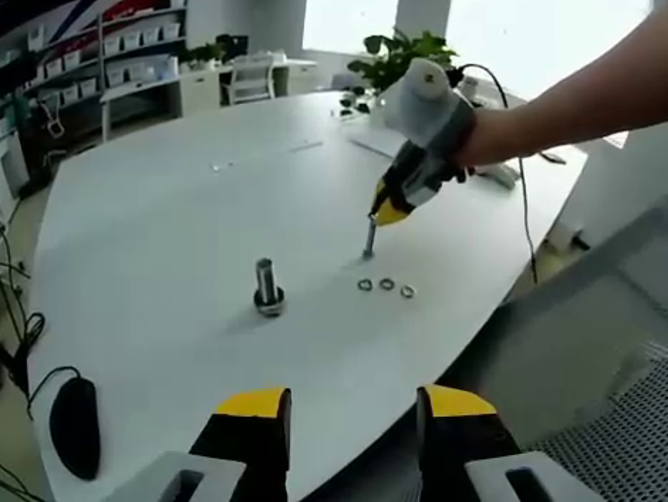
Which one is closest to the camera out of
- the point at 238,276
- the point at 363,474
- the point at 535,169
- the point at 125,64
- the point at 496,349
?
the point at 363,474

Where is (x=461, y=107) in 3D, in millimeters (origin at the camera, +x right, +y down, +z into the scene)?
(116, -134, 239)

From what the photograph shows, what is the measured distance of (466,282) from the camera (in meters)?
0.40

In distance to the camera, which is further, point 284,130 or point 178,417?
point 284,130

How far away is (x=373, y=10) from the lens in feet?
8.66

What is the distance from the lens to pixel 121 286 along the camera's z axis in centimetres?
34.3

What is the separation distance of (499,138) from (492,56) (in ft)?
8.74

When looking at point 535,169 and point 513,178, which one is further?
point 535,169

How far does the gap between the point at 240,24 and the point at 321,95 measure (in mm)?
4182

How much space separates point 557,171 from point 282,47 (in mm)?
4404

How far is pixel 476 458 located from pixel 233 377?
263mm

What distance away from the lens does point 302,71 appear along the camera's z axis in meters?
3.14

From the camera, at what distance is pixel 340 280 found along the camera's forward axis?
0.38 meters

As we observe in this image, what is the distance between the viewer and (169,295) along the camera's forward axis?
342mm

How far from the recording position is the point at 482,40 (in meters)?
1.96

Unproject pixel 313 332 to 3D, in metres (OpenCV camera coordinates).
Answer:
(-0.023, 0.088, 0.321)

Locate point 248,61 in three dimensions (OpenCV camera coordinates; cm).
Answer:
(-85.4, -182.9, 242.7)

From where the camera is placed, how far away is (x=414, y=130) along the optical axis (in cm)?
25.7

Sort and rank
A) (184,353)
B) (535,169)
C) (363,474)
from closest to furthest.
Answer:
(363,474), (184,353), (535,169)

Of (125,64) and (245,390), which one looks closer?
(245,390)

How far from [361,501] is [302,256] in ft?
1.02

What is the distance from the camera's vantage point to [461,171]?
296 mm

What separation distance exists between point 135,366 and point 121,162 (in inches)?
26.18
